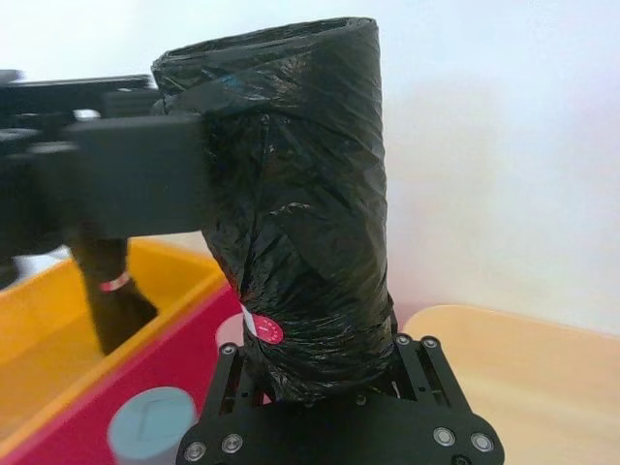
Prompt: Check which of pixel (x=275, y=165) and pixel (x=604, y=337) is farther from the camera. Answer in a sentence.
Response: It would be pixel (x=604, y=337).

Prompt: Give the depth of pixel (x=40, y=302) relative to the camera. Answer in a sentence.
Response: The camera is 404 mm from pixel (x=40, y=302).

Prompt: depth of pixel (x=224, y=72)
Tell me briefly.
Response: 73 mm, roughly.

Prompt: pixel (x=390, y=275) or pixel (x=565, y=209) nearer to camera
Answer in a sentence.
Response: That's pixel (x=565, y=209).

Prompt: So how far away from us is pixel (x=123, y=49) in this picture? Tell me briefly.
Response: Around 374 mm.

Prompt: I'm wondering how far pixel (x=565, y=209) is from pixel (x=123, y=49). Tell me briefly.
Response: ~415 mm

